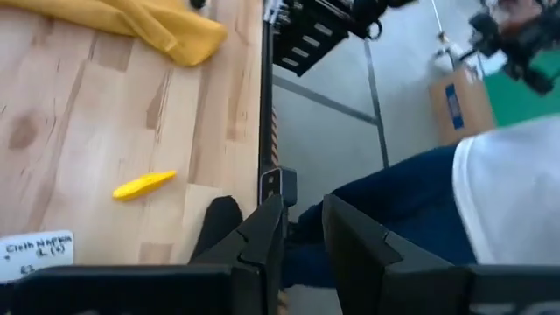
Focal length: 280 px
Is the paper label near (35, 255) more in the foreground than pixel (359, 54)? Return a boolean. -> True
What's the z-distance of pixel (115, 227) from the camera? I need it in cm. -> 28.2
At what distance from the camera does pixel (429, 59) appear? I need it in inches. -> 137.6
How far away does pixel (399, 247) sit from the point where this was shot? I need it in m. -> 0.066
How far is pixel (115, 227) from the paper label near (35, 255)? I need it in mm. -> 63
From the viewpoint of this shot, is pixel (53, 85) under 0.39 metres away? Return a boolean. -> True
